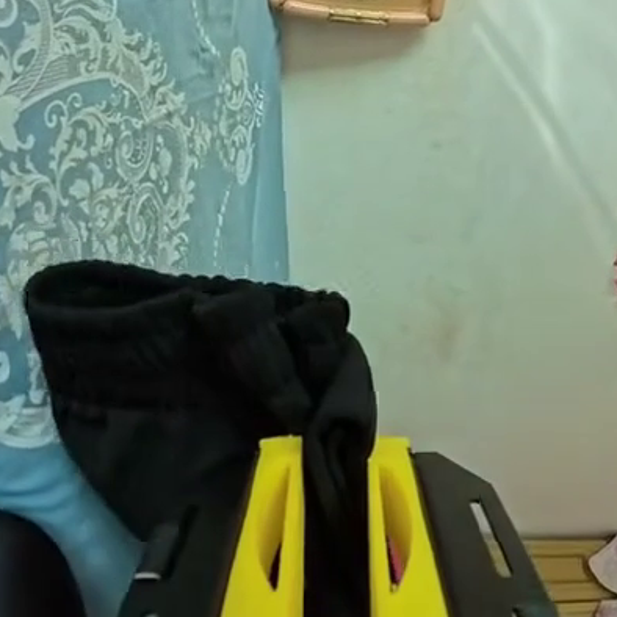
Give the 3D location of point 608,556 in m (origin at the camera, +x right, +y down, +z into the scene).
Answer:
(2.598, 1.916, 2.802)

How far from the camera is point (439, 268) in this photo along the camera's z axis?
7.023 ft

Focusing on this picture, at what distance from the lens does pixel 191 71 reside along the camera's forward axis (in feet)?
3.32

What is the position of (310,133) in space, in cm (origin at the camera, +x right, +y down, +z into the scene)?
(0.4, -76.9, 193.3)

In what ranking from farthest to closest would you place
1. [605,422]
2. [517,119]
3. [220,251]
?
[605,422]
[517,119]
[220,251]

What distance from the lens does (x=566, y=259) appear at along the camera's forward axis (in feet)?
6.62

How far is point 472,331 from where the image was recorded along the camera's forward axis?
227.4 cm

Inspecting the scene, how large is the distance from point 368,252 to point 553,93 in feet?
3.68

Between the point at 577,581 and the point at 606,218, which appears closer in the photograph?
the point at 606,218

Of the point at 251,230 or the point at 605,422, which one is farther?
the point at 605,422

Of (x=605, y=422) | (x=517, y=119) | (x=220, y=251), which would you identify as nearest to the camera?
(x=220, y=251)

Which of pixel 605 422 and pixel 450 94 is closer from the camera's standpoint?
pixel 450 94

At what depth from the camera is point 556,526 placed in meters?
2.96

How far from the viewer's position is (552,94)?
5.598 ft

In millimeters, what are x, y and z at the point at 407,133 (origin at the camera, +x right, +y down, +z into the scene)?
(406, -771, 1882)

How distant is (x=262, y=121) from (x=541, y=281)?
148.7cm

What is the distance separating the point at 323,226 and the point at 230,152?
830mm

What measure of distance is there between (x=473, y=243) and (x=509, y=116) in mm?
611

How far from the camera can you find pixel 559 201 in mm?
1903

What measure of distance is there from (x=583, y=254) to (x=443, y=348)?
0.88 meters

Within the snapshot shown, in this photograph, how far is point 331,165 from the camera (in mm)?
1984

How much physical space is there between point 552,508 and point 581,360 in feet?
4.63

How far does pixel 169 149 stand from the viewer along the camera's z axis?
0.95m
